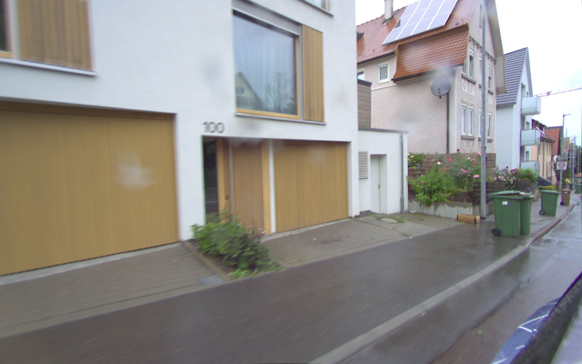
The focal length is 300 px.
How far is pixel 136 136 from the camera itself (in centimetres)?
508

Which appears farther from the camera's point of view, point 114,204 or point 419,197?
point 419,197

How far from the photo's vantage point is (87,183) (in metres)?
4.63

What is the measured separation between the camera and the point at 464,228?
8.49 m

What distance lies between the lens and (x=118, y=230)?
4902 mm

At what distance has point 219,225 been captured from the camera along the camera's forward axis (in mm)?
6922

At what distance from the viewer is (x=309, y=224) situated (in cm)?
820

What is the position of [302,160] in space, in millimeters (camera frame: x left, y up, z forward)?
(-410, 468, 8016)

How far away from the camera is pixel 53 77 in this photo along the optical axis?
161 inches

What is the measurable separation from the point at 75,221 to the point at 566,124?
85444 millimetres

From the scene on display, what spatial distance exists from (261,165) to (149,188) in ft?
9.01

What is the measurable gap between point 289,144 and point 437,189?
698cm

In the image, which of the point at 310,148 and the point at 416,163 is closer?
the point at 310,148

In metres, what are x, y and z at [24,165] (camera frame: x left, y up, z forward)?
(3.64, 0.18, 4.16)

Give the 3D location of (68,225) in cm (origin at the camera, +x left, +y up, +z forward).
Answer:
(325, -66, 446)

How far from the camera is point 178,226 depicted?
5491mm

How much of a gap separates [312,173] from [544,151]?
148 feet

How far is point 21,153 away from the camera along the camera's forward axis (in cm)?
414

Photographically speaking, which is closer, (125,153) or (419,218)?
(125,153)

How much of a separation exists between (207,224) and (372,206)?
21.0ft

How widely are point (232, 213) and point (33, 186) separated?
295 centimetres

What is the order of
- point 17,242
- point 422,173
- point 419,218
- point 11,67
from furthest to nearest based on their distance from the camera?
point 422,173, point 419,218, point 17,242, point 11,67

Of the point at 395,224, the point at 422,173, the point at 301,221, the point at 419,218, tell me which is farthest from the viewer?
the point at 422,173
